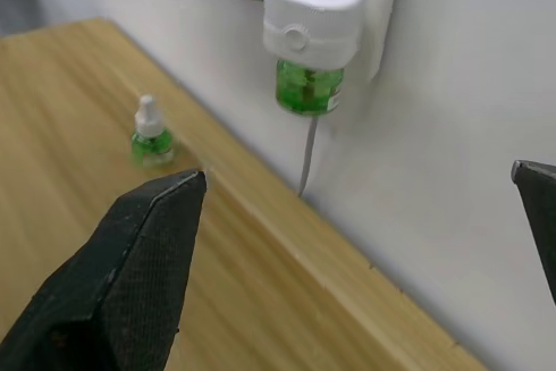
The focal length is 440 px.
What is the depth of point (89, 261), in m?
0.064
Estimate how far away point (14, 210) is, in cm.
43.8
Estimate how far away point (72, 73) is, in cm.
60.4
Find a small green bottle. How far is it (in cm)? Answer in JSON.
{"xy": [308, 92], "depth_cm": 28.0}
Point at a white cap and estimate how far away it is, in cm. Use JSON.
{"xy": [313, 1], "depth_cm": 23.6}
